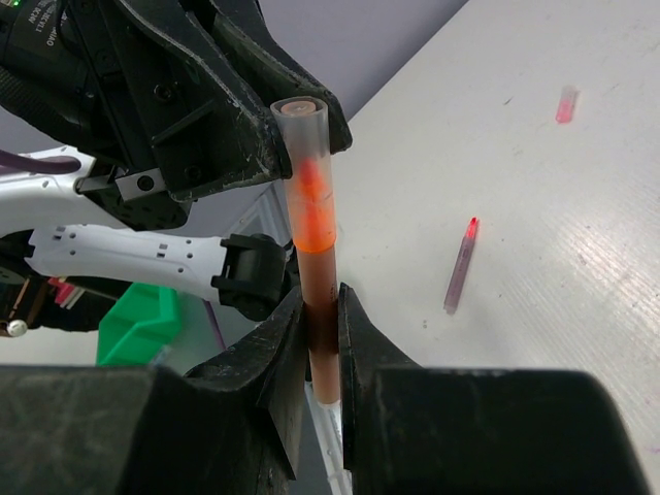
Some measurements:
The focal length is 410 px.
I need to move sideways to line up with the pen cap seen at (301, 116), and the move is 3 mm left.
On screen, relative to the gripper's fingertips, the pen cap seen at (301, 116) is higher.
